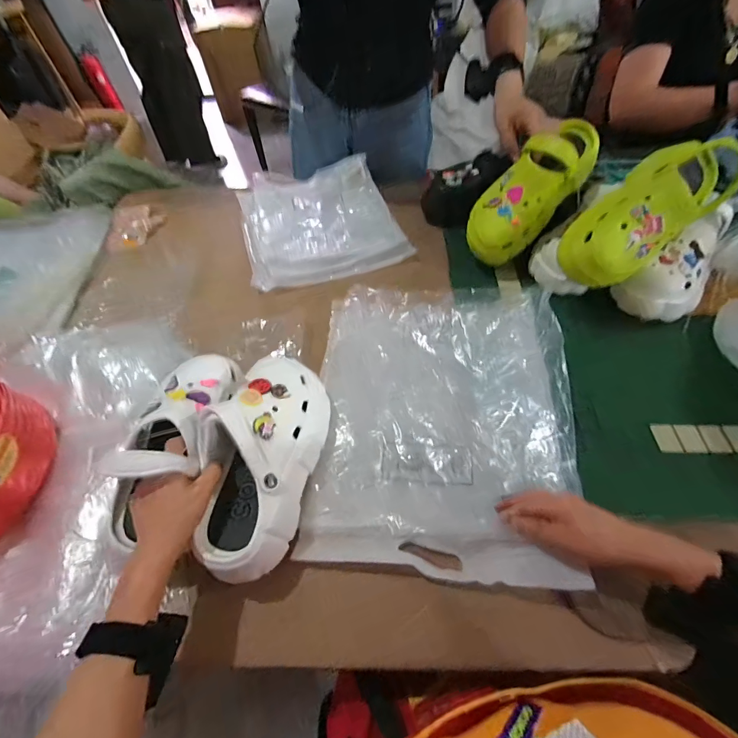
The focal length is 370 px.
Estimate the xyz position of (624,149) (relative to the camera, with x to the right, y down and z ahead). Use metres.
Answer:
(0.762, -0.654, 1.119)

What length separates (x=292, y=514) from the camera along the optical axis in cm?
44.3

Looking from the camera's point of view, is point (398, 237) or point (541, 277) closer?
point (541, 277)

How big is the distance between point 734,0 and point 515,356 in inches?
49.09

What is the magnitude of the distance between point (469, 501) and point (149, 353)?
1.768 ft

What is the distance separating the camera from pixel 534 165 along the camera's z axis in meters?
0.604

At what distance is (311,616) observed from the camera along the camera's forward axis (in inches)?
16.88

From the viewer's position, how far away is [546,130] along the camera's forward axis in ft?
1.953

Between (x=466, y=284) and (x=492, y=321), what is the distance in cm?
16.6

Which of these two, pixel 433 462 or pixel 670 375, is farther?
pixel 670 375

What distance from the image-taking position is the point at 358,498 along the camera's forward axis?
0.479 metres

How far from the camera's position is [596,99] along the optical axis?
3.915 feet

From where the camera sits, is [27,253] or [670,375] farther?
[27,253]

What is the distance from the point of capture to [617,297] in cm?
64.7

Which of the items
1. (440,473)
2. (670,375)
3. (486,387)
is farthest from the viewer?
(670,375)

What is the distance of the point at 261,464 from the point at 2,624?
1.049ft

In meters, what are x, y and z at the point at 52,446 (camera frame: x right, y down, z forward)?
(-0.456, 0.111, 0.540)

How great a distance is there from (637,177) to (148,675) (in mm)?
873

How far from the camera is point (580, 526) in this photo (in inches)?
14.78

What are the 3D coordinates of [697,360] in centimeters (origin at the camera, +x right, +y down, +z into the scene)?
(53.9, -1.4, 61.4)

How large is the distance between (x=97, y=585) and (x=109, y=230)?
31.74 inches

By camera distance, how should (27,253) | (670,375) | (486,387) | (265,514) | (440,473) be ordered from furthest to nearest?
1. (27,253)
2. (670,375)
3. (486,387)
4. (440,473)
5. (265,514)

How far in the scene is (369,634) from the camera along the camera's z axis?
1.371 feet
